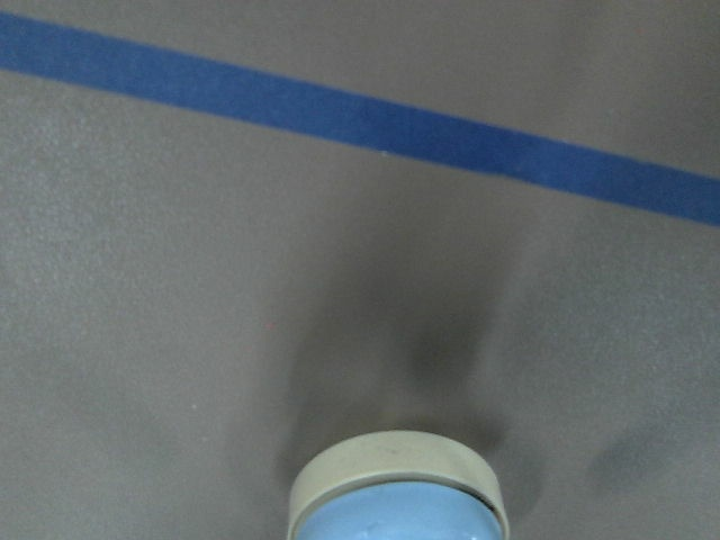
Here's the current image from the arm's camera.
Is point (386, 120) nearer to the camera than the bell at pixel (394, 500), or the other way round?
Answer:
point (386, 120)
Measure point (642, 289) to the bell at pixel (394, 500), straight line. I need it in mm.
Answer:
85 mm
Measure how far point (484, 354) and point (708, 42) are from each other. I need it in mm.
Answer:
87 mm
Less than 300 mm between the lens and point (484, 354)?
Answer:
yes
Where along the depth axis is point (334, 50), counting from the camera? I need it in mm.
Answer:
104 mm
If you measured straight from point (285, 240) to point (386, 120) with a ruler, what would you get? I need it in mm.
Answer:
37 mm
